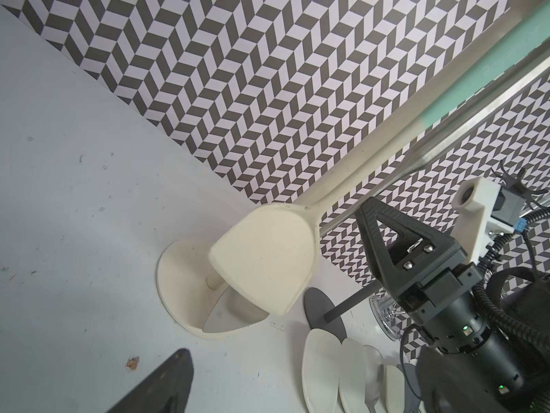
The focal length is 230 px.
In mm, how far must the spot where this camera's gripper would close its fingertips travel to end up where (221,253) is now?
133

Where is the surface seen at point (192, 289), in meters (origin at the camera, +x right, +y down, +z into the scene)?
(-0.103, 0.101, 0.298)

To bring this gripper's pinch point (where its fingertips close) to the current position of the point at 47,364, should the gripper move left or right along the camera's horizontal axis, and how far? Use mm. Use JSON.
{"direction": "left", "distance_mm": 175}

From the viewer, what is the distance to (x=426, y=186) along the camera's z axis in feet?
1.989

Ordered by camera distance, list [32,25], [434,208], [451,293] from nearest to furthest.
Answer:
[451,293] → [32,25] → [434,208]

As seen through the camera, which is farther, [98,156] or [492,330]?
[98,156]

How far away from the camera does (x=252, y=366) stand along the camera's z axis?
0.288 metres

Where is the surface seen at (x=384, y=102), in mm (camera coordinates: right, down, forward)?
(229, -201, 474)

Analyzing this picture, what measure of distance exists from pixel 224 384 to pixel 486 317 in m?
0.273

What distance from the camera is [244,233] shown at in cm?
21.4

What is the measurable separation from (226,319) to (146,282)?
96 millimetres

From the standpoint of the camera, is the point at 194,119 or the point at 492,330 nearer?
the point at 492,330

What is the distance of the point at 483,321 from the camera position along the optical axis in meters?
0.189

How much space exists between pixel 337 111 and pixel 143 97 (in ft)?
1.187

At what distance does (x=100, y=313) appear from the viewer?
0.218 m

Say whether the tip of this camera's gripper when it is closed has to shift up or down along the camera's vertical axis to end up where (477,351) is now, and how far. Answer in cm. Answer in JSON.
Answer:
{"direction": "down", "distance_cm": 6.6}

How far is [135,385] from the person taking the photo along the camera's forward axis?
0.201 m

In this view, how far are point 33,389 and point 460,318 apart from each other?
33.6cm

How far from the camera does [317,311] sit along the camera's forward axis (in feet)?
1.559

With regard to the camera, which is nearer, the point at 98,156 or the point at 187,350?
the point at 187,350

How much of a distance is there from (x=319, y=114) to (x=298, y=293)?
1.193ft

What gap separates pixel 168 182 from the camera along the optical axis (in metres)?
0.390

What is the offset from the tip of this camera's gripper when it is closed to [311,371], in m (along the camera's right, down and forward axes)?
(0.048, 0.176, 0.240)

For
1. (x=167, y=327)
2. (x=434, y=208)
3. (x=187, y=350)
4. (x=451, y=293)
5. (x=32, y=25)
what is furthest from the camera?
(x=434, y=208)

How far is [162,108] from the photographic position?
0.455m

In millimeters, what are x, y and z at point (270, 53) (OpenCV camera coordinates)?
(-5, -245, 417)

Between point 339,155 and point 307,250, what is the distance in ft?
1.180
